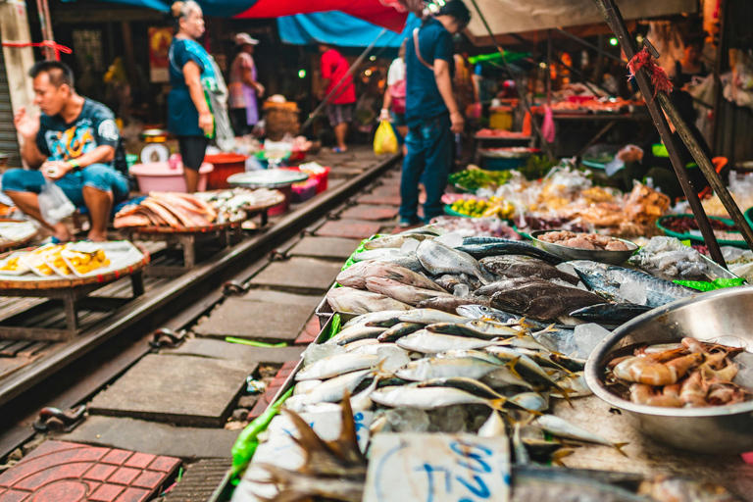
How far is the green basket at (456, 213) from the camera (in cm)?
614.6
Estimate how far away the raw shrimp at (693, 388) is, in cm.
151.5
